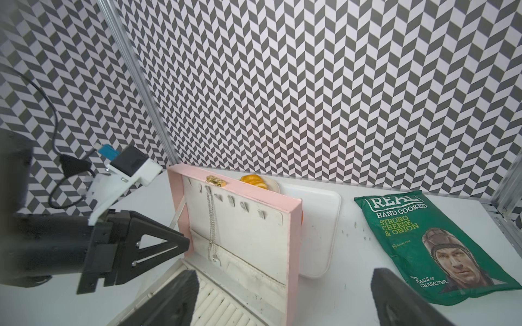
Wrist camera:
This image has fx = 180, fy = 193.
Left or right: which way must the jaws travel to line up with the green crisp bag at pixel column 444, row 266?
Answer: right
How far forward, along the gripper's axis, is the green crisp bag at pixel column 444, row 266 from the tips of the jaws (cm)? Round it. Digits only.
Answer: 16
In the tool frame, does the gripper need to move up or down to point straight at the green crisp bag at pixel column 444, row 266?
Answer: down
